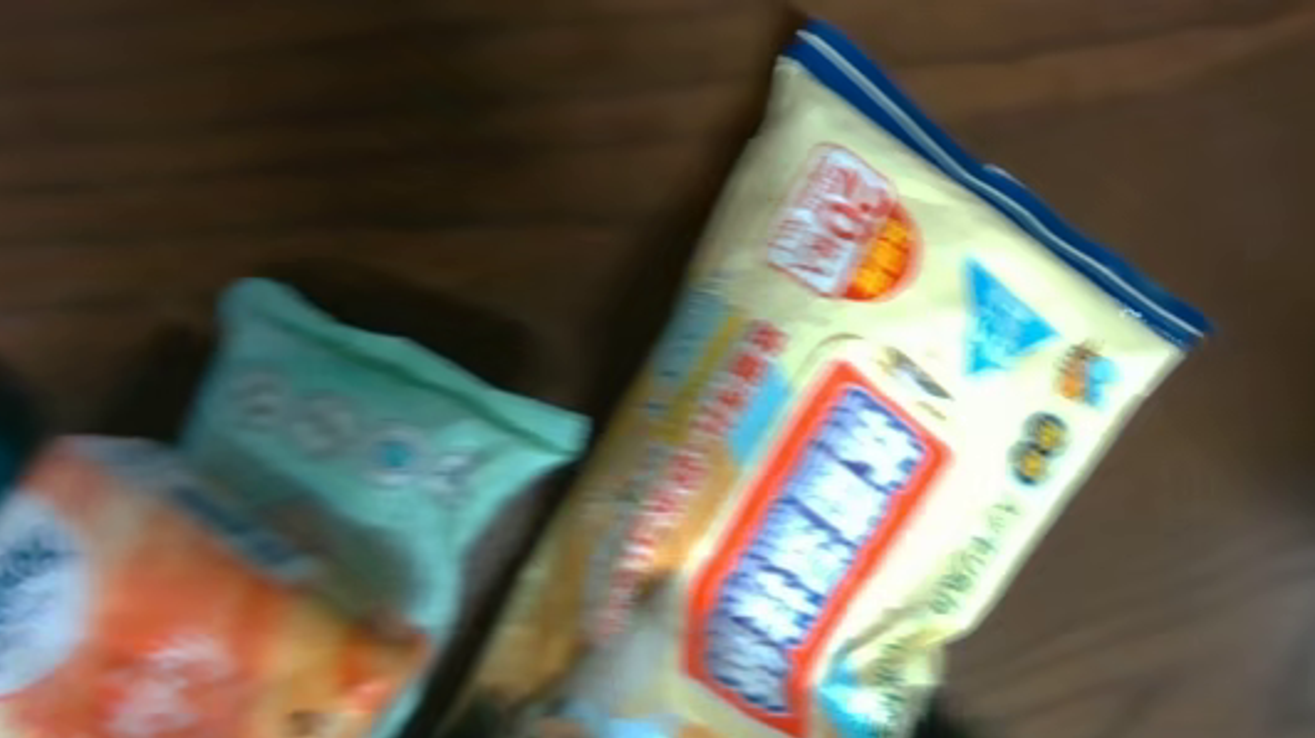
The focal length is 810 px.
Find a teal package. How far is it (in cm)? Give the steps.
Pixel: (372, 449)
Edge pixels: (200, 398), (487, 525)
Size in pixels = √((487 - 200)² + (525 - 398)²) = 314 px
Actual size ≈ 6.4 cm
Distance = focal length · actual size / size in pixels = 810 · 6.4 / 314 = 16.5 cm
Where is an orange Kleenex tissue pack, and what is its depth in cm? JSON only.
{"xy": [125, 655], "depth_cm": 14.1}
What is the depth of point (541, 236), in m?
0.202
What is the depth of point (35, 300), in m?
0.176
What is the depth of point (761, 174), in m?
0.193
